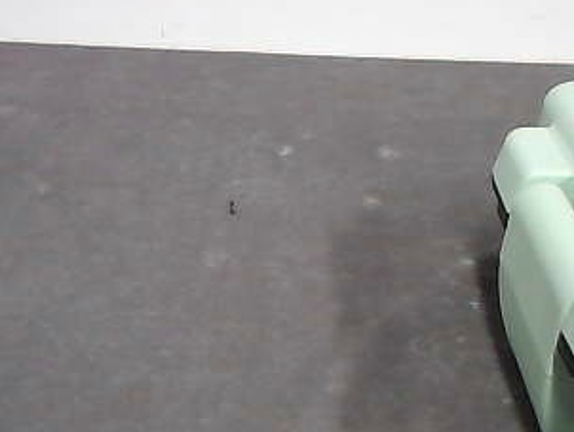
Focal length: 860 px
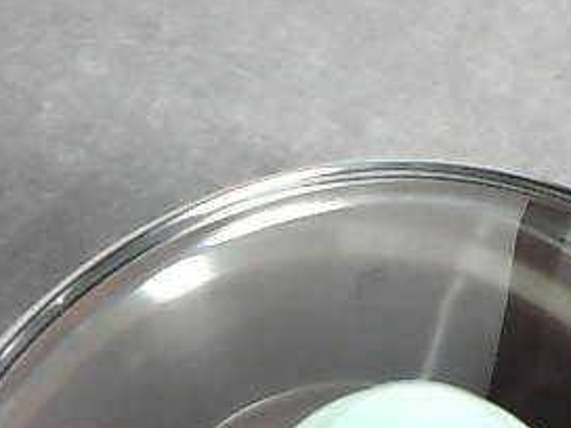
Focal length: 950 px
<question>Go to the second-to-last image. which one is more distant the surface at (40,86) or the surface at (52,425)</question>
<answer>The surface at (40,86).</answer>
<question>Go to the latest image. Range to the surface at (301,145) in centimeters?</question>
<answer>36.6 cm.</answer>
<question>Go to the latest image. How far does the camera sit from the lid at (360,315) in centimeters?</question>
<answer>17.9 cm.</answer>
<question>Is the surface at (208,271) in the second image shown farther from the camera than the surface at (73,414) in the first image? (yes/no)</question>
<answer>No.</answer>
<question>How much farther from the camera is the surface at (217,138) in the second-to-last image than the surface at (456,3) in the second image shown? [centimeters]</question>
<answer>16.2 cm.</answer>
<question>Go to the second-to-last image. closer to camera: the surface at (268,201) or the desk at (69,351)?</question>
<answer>The desk at (69,351).</answer>
